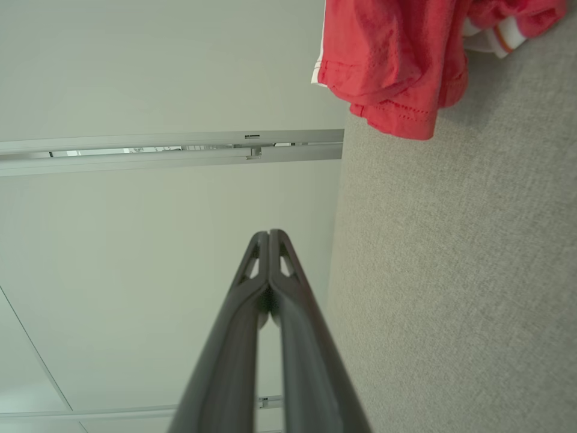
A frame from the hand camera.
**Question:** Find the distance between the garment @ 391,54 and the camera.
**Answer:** 14 cm

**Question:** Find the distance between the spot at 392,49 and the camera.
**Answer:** 14 cm

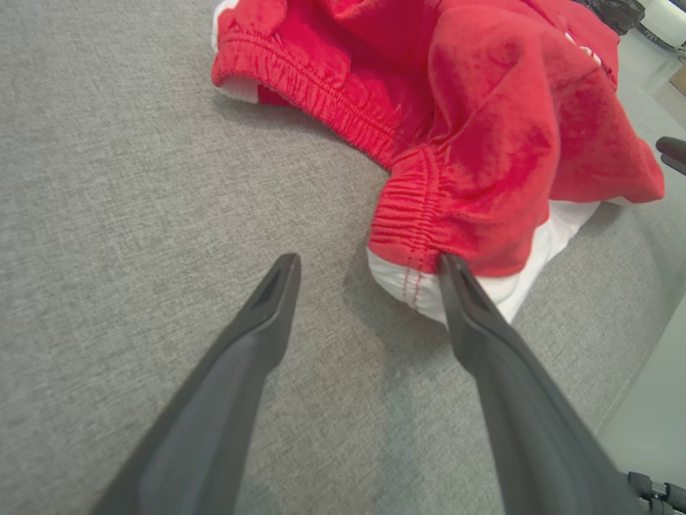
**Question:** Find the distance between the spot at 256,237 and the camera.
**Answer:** 13 cm

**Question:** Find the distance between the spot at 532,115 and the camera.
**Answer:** 10 cm

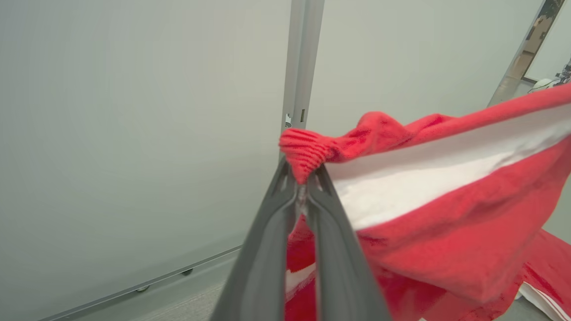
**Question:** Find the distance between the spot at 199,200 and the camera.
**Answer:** 57 cm

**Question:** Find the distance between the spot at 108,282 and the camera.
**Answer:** 58 cm

